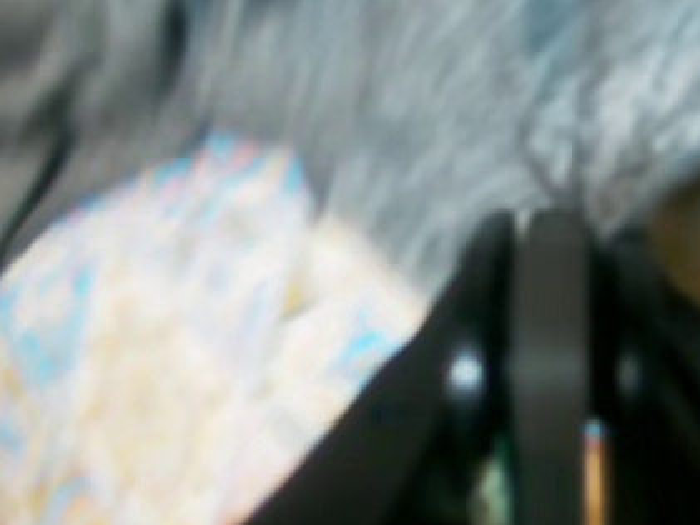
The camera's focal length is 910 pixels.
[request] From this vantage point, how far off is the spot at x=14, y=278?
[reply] about 424 millimeters
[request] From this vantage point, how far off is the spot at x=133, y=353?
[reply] about 377 millimeters
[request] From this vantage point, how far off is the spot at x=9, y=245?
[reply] about 412 millimeters
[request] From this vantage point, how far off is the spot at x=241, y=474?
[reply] about 335 millimeters
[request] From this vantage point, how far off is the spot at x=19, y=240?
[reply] about 407 millimeters
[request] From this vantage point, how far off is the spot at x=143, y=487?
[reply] about 385 millimeters
